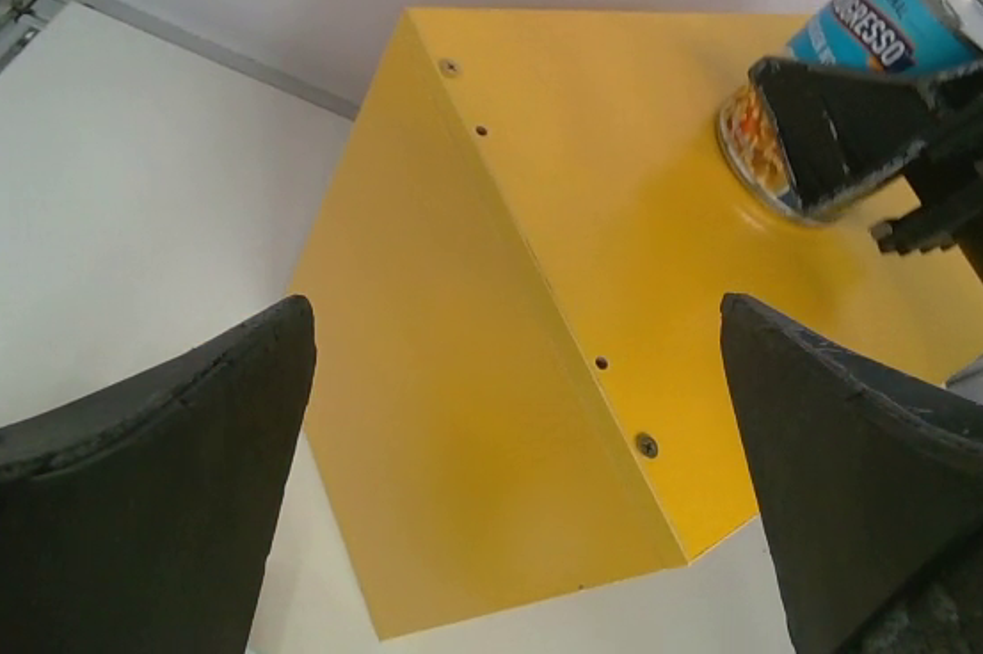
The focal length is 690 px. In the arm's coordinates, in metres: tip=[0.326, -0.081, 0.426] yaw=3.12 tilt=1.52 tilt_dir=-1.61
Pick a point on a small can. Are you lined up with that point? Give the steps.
Small can: at (918, 13)
Spot straight below the gripper: (242, 598)
Offset right in the picture ≈ 0.150 m
Offset up in the picture ≈ 0.147 m
Picture right, in the arm's axes = (cos(yaw), sin(yaw)) = (cos(3.12), sin(3.12)) = (-1.000, 0.022)
Picture up, in the arm's axes = (-sin(yaw), cos(yaw)) = (-0.022, -1.000)
Move = offset right × picture right + offset up × picture up = 0.150 × (-1.000, 0.022) + 0.147 × (-0.022, -1.000) = (-0.153, -0.144) m
Goal = tip + move = (0.326, -0.081) + (-0.153, -0.144) = (0.173, -0.225) m
Distance to move = √((-0.153)² + (-0.144)²) = 0.210 m
Lined up (within 0.02 m)? 0.210 ≥ 0.02, so no
